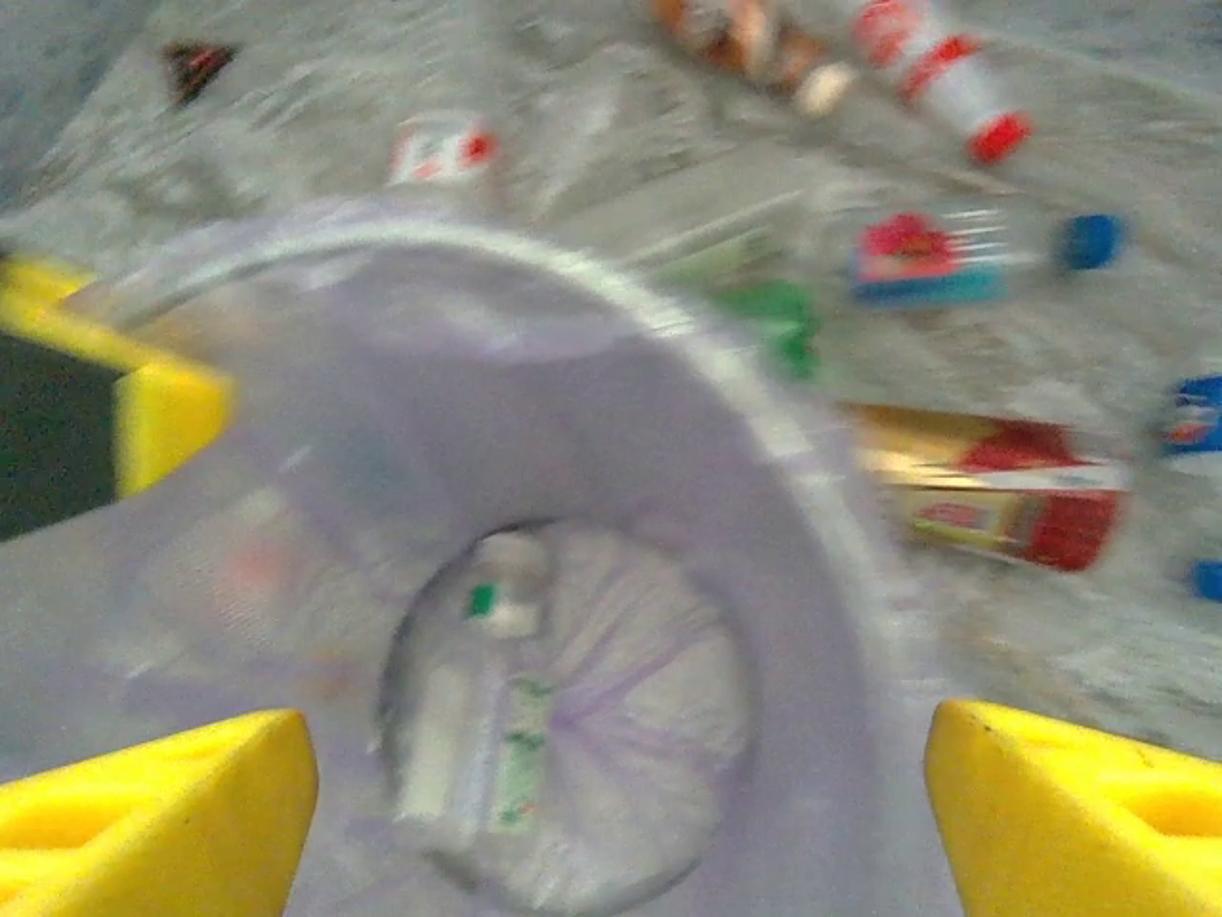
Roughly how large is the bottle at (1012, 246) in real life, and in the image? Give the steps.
True span ~ 15.1 cm
Endpoints: (849, 261), (1121, 237)
Span in the image = sqrt((1121 - 849)**2 + (261 - 237)**2) = 273 px
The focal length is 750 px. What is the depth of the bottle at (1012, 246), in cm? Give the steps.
Depth = focal length * true span / span in the image = 750 * 15.1 / 273 = 41.5 cm
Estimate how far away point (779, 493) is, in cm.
16.9
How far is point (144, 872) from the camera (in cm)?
6.2
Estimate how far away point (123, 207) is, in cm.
57.0
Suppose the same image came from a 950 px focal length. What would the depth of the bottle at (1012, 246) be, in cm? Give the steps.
Depth = focal length * true span / span in the image = 950 * 15.1 / 273 = 52.5 cm
